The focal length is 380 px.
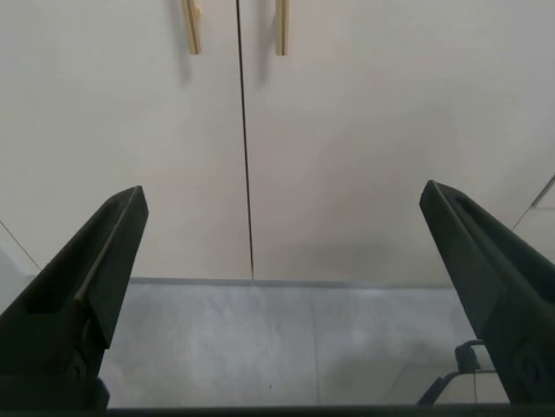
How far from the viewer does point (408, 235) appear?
22.89 inches

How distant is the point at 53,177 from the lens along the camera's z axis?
0.464m

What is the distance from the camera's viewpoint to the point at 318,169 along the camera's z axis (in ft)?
1.536

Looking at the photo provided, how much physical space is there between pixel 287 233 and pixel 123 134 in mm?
267

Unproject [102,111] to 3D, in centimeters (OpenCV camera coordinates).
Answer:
(-18.5, -10.2, 39.3)

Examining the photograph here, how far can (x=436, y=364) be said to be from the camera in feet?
2.298

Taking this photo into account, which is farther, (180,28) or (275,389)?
(275,389)

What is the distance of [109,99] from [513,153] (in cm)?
46.0

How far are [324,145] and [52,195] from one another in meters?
0.359

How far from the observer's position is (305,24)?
0.333 metres

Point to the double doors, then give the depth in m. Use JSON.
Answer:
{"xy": [375, 151], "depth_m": 0.448}

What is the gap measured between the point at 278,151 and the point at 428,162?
0.183 metres

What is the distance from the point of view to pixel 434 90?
390 mm

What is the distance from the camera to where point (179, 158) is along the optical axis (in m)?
0.446

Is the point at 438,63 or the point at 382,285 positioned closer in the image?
the point at 438,63

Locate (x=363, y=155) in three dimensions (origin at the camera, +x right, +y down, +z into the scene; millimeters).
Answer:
(101, -62, 454)

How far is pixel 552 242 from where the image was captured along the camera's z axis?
0.603 meters

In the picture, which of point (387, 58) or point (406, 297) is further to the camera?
point (406, 297)
